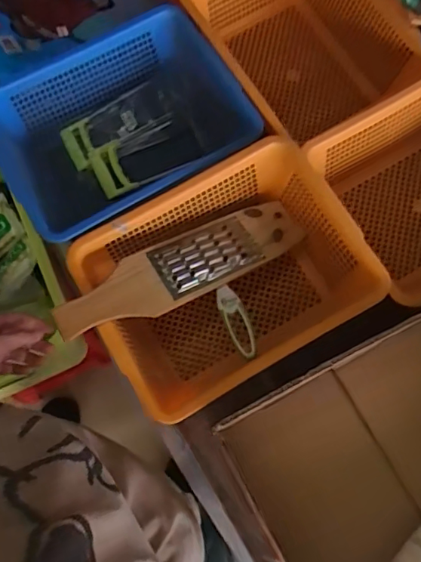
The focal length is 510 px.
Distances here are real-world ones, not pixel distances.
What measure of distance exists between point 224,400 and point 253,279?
19.8cm

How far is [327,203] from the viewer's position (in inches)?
29.02

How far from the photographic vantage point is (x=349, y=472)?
0.748 meters

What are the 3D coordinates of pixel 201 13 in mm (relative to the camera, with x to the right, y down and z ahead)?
(-16, -473, 942)

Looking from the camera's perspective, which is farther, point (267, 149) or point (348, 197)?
point (348, 197)

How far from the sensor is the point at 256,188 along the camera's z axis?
81.7 cm

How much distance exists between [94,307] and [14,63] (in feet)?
1.528

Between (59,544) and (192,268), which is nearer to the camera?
(59,544)

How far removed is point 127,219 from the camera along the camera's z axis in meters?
0.727

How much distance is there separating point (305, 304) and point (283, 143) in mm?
247

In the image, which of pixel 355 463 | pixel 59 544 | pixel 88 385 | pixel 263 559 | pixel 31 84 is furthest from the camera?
pixel 88 385

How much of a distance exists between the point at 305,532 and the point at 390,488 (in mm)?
141

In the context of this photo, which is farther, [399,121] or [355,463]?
[399,121]

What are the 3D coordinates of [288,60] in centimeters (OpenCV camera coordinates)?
(14.3, -40.3, 96.8)

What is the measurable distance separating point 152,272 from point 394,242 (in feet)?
1.395

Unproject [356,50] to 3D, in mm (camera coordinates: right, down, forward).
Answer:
(252, -394, 910)

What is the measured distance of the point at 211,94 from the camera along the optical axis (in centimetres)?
89.1

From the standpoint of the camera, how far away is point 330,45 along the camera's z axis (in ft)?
3.070

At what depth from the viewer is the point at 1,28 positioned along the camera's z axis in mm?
879

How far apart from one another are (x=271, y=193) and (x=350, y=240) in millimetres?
175

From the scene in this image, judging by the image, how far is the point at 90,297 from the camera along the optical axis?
26.62 inches

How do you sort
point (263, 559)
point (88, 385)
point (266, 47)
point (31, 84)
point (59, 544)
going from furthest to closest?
1. point (88, 385)
2. point (266, 47)
3. point (31, 84)
4. point (263, 559)
5. point (59, 544)

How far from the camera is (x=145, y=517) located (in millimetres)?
512
